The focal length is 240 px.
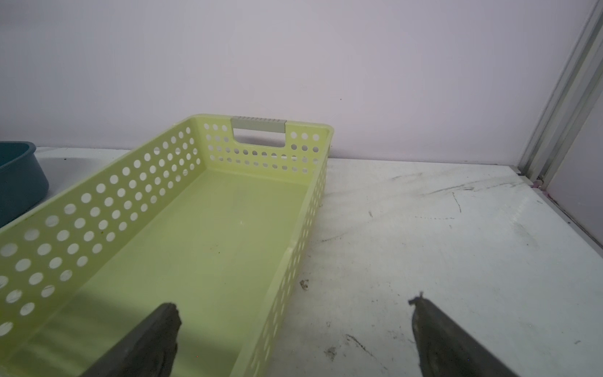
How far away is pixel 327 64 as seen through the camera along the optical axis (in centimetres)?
35.9

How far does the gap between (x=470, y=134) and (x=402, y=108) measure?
0.374 feet

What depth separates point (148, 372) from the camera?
80 mm

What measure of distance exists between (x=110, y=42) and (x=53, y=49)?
0.388ft

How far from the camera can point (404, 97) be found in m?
0.374

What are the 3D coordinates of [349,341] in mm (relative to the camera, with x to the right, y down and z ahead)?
(35, 107, 193)

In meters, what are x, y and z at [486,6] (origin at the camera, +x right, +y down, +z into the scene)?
(0.231, -0.214, 0.303)

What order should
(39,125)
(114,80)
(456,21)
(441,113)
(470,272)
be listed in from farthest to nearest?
(39,125), (114,80), (441,113), (456,21), (470,272)

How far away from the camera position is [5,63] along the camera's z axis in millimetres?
416

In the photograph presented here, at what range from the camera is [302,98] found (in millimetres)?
390

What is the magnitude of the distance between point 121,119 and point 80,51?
0.117 metres

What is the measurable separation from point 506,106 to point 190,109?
500mm

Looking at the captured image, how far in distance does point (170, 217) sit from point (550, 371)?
1.174 feet

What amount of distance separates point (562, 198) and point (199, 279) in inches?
18.85

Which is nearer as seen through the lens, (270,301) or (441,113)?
(270,301)

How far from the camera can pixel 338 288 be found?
22.5cm

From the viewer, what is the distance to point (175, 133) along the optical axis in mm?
325

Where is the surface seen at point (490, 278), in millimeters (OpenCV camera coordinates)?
(170, 75, 235)

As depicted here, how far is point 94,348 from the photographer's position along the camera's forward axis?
0.613 feet

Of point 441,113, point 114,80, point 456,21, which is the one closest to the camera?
point 456,21

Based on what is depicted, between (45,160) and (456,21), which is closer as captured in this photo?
(456,21)

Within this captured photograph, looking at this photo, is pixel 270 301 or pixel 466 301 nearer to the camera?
pixel 270 301

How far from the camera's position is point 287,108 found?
0.401 meters
